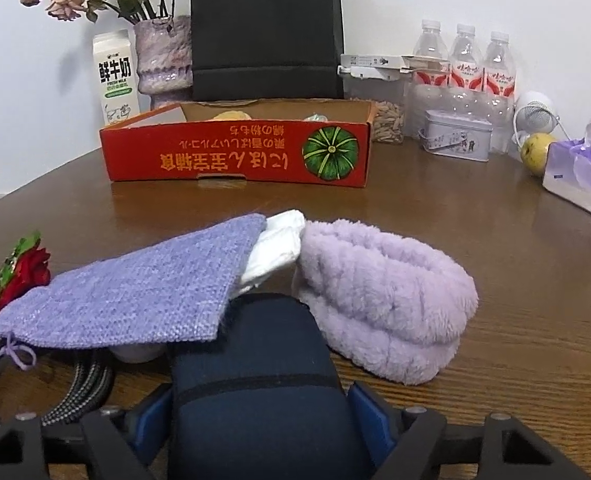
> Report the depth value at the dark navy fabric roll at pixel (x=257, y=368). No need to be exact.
12 centimeters
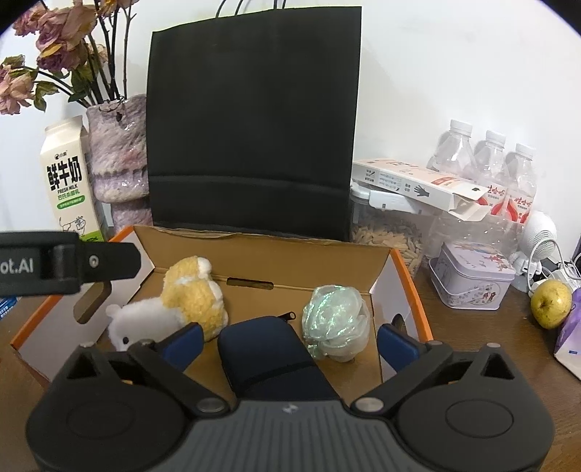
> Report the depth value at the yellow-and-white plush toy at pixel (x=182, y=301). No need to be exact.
22 centimeters
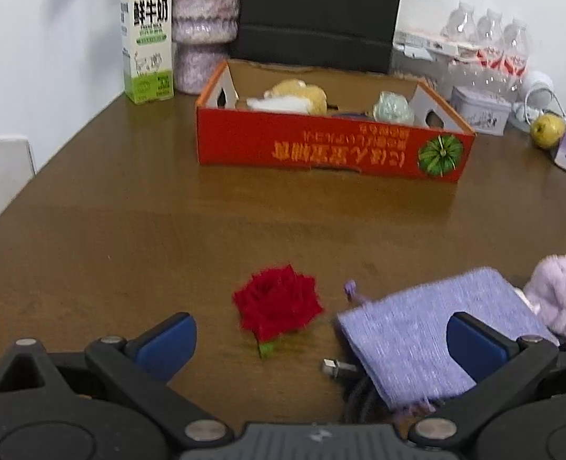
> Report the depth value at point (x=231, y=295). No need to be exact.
29 centimeters
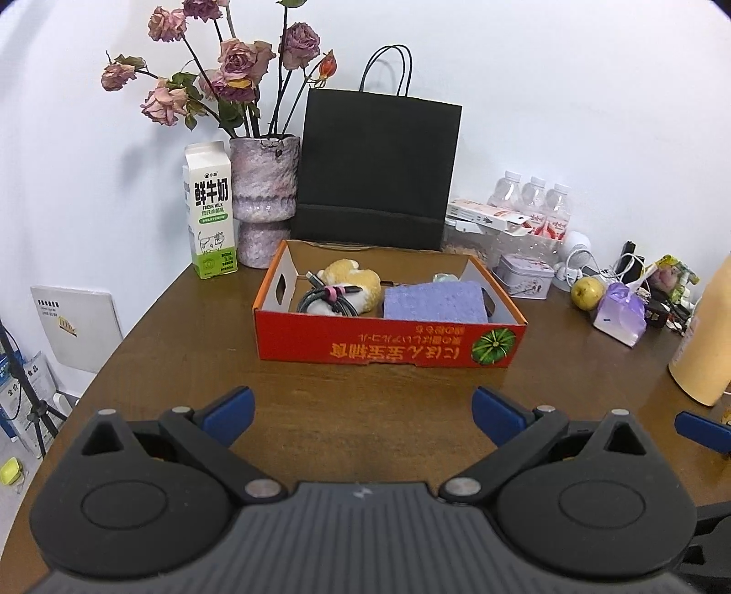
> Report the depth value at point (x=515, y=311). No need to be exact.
42 centimeters
